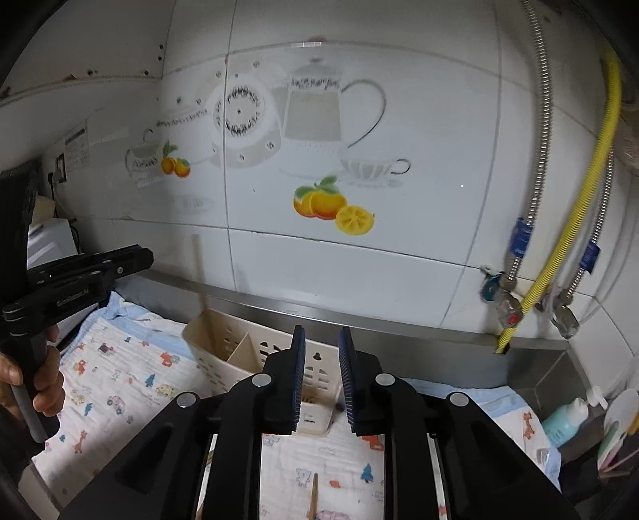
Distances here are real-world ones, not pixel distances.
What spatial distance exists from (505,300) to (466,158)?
174mm

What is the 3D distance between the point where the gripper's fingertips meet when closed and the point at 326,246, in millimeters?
200

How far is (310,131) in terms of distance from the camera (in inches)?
9.68

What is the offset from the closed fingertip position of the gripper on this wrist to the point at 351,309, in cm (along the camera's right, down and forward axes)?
(4.7, 1.8, 22.9)

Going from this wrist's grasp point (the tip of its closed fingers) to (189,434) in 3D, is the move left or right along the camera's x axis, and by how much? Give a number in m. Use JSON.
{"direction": "left", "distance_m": 0.038}

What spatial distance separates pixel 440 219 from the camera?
263mm

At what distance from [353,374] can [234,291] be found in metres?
0.342

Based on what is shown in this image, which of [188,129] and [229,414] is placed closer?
[229,414]

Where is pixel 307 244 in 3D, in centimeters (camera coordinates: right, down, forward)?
(-1.5, -3.7, 32.1)

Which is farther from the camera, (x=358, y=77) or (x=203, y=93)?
(x=203, y=93)

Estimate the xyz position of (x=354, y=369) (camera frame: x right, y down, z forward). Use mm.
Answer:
(13, 37, 88)

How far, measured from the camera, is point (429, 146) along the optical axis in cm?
22.5

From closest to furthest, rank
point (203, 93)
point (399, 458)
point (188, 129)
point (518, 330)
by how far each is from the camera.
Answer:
1. point (399, 458)
2. point (203, 93)
3. point (188, 129)
4. point (518, 330)

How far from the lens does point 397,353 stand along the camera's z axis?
1.146 feet

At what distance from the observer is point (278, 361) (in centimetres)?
9.2

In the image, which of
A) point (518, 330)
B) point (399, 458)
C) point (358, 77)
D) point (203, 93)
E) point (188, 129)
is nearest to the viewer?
point (399, 458)

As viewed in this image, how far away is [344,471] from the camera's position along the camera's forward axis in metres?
0.246

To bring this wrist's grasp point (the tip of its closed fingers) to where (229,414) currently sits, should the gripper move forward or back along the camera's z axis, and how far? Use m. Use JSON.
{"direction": "back", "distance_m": 0.069}

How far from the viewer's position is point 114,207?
0.370 m

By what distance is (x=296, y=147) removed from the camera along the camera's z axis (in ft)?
0.853

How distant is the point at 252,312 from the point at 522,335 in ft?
1.513

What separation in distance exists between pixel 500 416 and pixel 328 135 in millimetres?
505

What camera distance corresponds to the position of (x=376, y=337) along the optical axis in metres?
0.343

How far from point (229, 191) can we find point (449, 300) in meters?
0.342

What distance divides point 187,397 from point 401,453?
66 mm

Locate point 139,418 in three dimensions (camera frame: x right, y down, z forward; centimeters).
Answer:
(-28.7, 23.4, 26.2)

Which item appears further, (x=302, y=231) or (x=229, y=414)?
(x=302, y=231)
